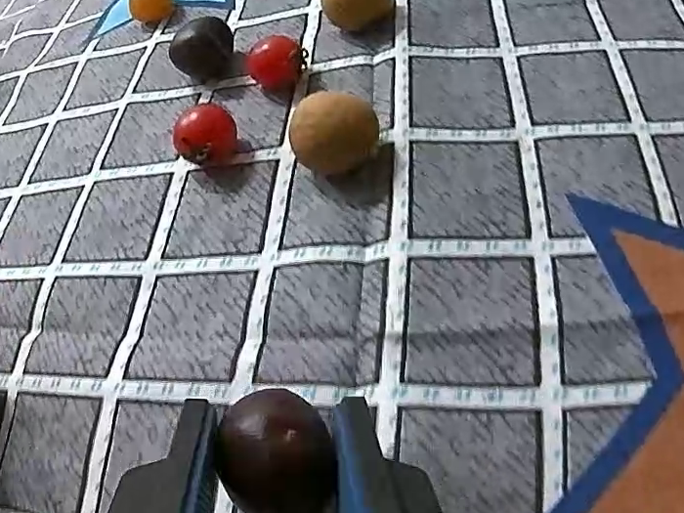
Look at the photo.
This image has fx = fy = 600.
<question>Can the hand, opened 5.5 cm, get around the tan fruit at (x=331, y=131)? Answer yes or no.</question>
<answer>yes</answer>
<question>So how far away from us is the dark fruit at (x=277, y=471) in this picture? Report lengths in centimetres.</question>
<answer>10.5 cm</answer>
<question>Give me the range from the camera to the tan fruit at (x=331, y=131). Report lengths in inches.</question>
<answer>6.7 in</answer>
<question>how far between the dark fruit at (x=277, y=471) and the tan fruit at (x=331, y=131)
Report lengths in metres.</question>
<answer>0.103 m</answer>
